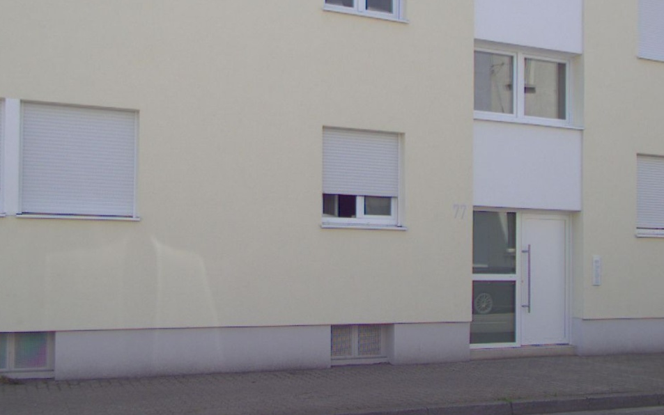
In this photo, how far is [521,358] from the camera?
8.84m

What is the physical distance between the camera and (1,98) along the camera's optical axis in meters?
7.39

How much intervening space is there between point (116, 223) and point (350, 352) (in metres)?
3.41

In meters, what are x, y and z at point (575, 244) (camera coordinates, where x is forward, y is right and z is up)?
(11.11, 3.74, -0.57)

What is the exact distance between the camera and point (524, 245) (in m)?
10.8

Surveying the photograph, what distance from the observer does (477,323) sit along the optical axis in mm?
10441

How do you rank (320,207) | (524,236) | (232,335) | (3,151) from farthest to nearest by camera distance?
(524,236) → (320,207) → (232,335) → (3,151)

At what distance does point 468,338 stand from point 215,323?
3880 mm

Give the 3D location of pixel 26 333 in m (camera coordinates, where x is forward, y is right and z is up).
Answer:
(7.65, -3.57, -1.42)

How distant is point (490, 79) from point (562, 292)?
13.5 feet

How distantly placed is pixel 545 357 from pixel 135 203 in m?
5.48

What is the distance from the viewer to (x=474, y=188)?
408 inches

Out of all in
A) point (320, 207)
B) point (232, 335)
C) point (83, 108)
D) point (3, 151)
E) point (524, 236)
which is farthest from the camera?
point (524, 236)

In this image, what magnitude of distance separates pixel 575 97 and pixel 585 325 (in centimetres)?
344

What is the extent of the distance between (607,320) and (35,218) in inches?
343

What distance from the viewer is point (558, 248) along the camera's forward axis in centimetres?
1121

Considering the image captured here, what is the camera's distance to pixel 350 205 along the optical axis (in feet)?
31.0

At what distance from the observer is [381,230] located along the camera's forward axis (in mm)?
9469

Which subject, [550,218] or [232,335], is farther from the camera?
[550,218]

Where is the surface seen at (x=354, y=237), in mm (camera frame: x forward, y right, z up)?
(9290, 279, -387)

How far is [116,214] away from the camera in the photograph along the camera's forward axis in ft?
25.9

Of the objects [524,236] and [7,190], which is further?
[524,236]

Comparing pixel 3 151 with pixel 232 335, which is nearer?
pixel 3 151
